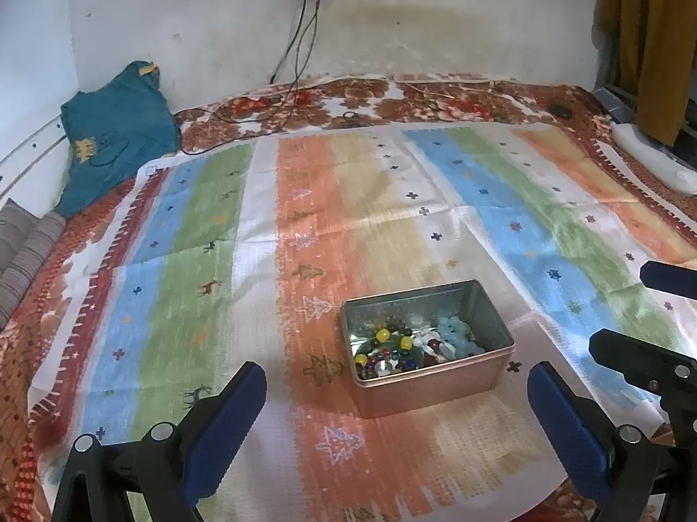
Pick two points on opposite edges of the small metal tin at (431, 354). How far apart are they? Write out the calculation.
Real size ≈ 11.1 cm
Opposite edges: (420, 288), (439, 402)
Size in the image = sqrt((439 - 420)^2 + (402 - 288)^2) = 116 px
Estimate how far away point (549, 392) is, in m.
0.091
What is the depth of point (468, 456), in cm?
24.2
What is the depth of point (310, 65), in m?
0.893
